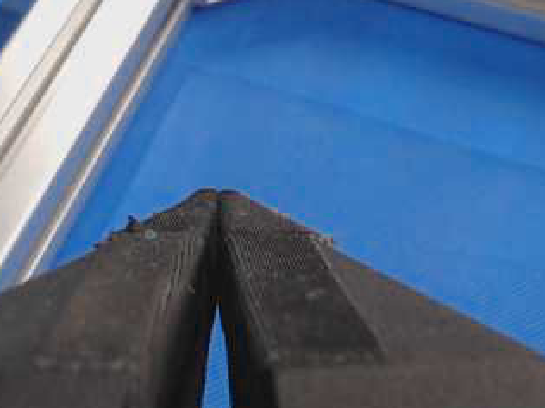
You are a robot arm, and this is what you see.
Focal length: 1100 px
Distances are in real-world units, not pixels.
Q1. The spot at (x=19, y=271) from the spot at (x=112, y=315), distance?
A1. 6.2 in

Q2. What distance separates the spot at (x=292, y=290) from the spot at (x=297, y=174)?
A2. 7.3 in

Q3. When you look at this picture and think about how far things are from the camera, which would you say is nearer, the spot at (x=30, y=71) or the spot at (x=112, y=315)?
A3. the spot at (x=112, y=315)

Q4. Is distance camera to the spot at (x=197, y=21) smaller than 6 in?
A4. nope

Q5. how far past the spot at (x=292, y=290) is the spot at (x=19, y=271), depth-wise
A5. 5.6 in

